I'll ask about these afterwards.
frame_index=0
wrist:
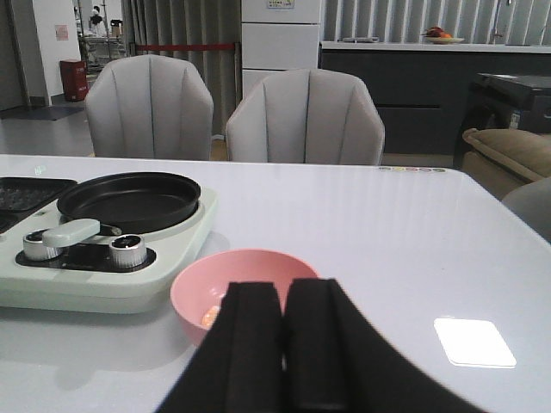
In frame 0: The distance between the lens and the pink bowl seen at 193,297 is 38.7 centimeters.
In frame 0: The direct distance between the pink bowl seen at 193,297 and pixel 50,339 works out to 13.8 centimeters.
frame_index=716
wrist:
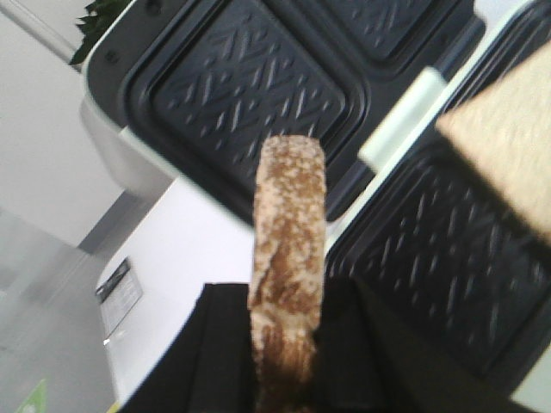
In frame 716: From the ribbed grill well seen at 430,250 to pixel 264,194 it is 16.8 centimeters.
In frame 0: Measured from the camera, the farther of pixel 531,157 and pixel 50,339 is pixel 531,157.
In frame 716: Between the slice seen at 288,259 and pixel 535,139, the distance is 18.1 centimeters.
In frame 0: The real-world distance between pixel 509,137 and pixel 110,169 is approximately 129.8 centimeters.
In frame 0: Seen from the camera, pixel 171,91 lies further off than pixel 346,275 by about 125.2 centimeters.
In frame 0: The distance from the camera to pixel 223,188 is 76.9 centimeters.
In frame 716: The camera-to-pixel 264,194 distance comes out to 10.2 centimeters.
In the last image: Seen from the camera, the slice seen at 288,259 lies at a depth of 9.5 centimeters.
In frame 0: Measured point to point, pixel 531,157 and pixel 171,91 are 132.6 centimeters apart.
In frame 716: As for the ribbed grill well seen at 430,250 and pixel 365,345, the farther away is the ribbed grill well seen at 430,250.
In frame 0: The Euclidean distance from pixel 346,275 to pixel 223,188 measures 33.9 centimeters.
